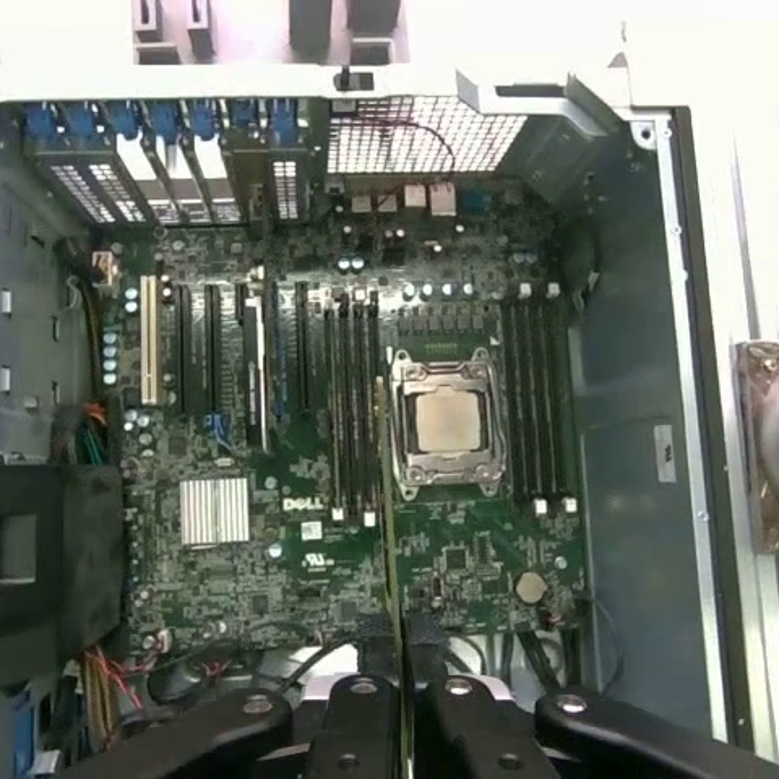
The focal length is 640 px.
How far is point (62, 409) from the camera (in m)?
0.37
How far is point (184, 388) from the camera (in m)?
0.43
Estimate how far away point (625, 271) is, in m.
0.37
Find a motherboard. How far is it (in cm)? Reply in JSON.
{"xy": [260, 349], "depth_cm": 36.9}
